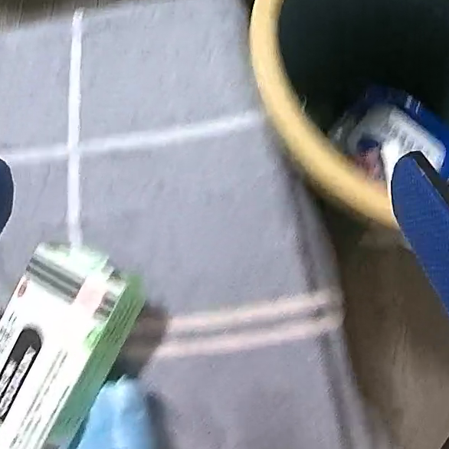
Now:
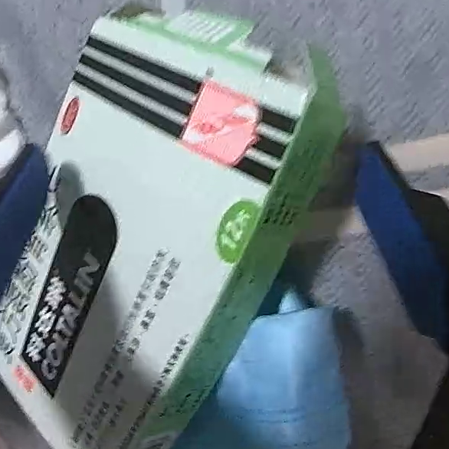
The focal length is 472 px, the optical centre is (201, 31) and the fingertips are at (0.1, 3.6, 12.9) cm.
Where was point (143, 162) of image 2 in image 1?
[55, 312]
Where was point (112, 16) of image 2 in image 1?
[44, 246]
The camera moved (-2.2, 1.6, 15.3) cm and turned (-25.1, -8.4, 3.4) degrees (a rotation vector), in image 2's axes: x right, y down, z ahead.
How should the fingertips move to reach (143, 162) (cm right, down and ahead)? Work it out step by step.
Same point in image 1: (55, 312)
Lens distortion: too large to triangulate
Estimated depth ≈ 10.7 cm
Right of the camera ≈ -1.4 cm
Down from the camera ≈ 3.1 cm
Offset = (right, down, depth) - fingertips = (-1.4, 3.1, 10.7) - (0.1, 3.6, 12.9) = (-1.5, -0.5, -2.2) cm
If I closed now, would that point be between the fingertips? maybe
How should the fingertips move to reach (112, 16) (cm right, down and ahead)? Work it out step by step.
Same point in image 1: (44, 246)
Lens distortion: too large to triangulate
Estimated depth ≈ 13.5 cm
Right of the camera = (x - centre x) · depth / focal length = (112 - 201) · 13.5 / 472 = -2.5 cm
Down from the camera = (y - centre y) · depth / focal length = (16 - 31) · 13.5 / 472 = -0.4 cm
Offset = (right, down, depth) - fingertips = (-2.5, -0.4, 13.5) - (0.1, 3.6, 12.9) = (-2.6, -4.0, 0.6) cm
If I closed now, would that point be between the fingertips? no
